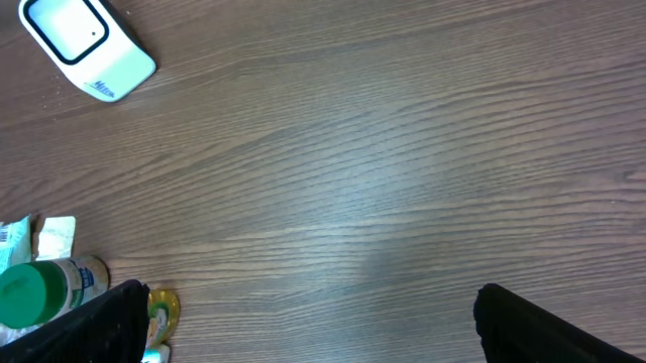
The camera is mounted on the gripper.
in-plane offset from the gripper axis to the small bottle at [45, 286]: left 285 mm; down 169 mm
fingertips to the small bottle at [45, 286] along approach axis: 185 mm
